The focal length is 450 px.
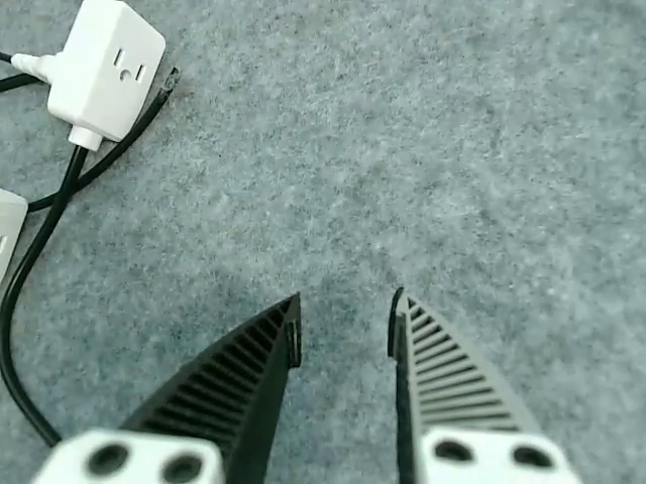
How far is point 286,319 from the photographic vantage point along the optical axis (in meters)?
0.121

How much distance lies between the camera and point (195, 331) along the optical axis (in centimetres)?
15.9

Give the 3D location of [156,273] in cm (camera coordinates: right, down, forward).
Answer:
(-6.1, 1.2, 16.9)

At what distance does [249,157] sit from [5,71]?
0.145 m

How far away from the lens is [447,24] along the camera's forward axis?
6.73 inches

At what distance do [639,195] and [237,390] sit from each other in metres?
0.130

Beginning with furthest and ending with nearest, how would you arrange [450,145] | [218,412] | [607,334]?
[450,145] → [607,334] → [218,412]

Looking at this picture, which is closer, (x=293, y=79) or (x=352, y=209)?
(x=352, y=209)

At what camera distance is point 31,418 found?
0.161 metres

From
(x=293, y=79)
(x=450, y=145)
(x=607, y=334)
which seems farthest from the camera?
(x=293, y=79)

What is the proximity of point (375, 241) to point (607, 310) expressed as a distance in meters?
0.070

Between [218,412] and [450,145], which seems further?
[450,145]

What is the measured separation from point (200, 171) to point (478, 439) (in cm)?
13.9

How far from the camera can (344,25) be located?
7.15 inches

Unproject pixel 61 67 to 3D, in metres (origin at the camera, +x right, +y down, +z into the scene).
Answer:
(-0.096, -0.064, 0.168)

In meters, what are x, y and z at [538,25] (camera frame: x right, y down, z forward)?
(0.077, -0.077, 0.162)

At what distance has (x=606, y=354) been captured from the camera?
0.129 m

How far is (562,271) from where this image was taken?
0.452 feet

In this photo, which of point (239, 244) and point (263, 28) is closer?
point (239, 244)

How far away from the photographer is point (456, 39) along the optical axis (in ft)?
0.552

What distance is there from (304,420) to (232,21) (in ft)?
0.534

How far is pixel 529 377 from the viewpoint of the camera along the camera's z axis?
13.2 centimetres

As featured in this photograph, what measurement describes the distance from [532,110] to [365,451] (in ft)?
0.402
